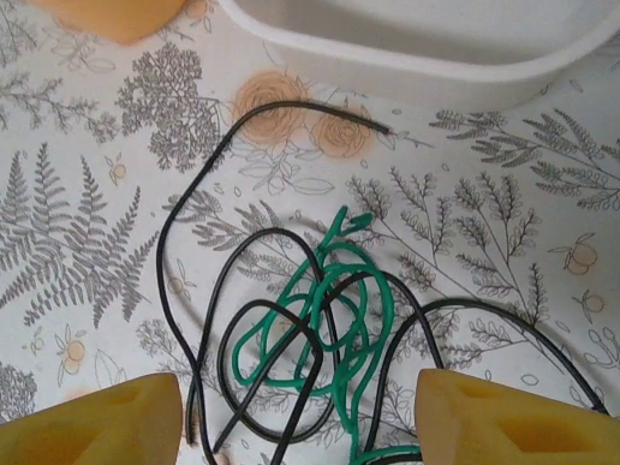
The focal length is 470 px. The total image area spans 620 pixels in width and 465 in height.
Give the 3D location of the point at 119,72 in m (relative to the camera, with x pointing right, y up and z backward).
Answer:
(-0.111, 0.093, -0.265)

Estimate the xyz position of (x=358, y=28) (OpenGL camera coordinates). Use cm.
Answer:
(2.4, 10.3, -23.4)

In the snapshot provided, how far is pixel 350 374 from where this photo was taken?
7.76 inches

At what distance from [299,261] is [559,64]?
134 millimetres

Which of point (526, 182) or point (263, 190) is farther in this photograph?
point (263, 190)

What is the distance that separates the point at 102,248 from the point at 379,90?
16.7cm

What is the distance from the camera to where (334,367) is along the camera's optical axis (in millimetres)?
207

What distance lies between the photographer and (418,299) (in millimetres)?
214

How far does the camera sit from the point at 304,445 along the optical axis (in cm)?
21.6

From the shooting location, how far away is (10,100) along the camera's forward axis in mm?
280

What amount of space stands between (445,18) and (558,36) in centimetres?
5.1

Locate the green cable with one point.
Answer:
[344,317]

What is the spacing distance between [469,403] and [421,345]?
139 mm

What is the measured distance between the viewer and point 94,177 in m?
0.259

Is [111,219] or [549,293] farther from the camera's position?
[111,219]

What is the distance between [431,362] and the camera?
0.687ft

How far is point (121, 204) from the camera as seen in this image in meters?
0.253

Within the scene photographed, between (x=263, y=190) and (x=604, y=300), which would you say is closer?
(x=604, y=300)
